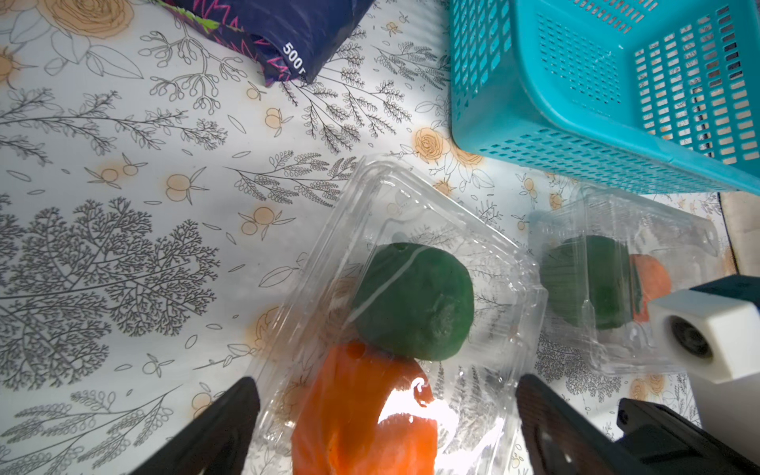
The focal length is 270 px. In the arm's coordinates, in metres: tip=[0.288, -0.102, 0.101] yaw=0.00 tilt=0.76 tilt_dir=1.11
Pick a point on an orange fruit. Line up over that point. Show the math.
Orange fruit: at (362, 432)
Where the gripper would land: (332, 344)
Error right in the picture ≈ 0.000 m
Error up in the picture ≈ -0.023 m
Picture right, in the arm's axes = (cos(yaw), sin(yaw)) = (cos(0.00), sin(0.00)) = (1.000, 0.000)
Picture up, in the arm's axes = (-sin(yaw), cos(yaw)) = (0.000, 1.000)
Move = error right × picture right + error up × picture up = 0.000 × (1.000, 0.000) + (-0.023) × (0.000, 1.000) = (0.000, -0.023) m
New position = tip + move = (0.288, -0.102) + (0.000, -0.023) = (0.288, -0.125) m
Distance to move = √(0.000² + (-0.023)²) = 0.023 m
Lined up already (within 0.02 m)? 0.023 ≥ 0.02, so no
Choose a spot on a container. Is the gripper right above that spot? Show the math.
Container: at (392, 208)
Where the gripper would land: (332, 344)
Error right in the picture ≈ 0.042 m
Error up in the picture ≈ 0.090 m
Picture right, in the arm's axes = (cos(yaw), sin(yaw)) = (cos(0.00), sin(0.00)) = (1.000, 0.000)
Picture up, in the arm's axes = (-sin(yaw), cos(yaw)) = (0.000, 1.000)
Move = error right × picture right + error up × picture up = 0.042 × (1.000, 0.000) + 0.090 × (0.000, 1.000) = (0.042, 0.090) m
New position = tip + move = (0.288, -0.102) + (0.042, 0.090) = (0.330, -0.012) m
Distance to move = √(0.042² + 0.090²) = 0.099 m
Lined up (within 0.02 m)? 0.099 ≥ 0.02, so no
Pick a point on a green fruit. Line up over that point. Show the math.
Green fruit: at (608, 264)
Where the gripper would land: (332, 344)
Error right in the picture ≈ 0.207 m
Error up in the picture ≈ 0.051 m
Picture right, in the arm's axes = (cos(yaw), sin(yaw)) = (cos(0.00), sin(0.00)) = (1.000, 0.000)
Picture up, in the arm's axes = (-sin(yaw), cos(yaw)) = (0.000, 1.000)
Move = error right × picture right + error up × picture up = 0.207 × (1.000, 0.000) + 0.051 × (0.000, 1.000) = (0.207, 0.051) m
New position = tip + move = (0.288, -0.102) + (0.207, 0.051) = (0.495, -0.051) m
Distance to move = √(0.207² + 0.051²) = 0.213 m
Lined up already (within 0.02 m)? 0.213 ≥ 0.02, so no
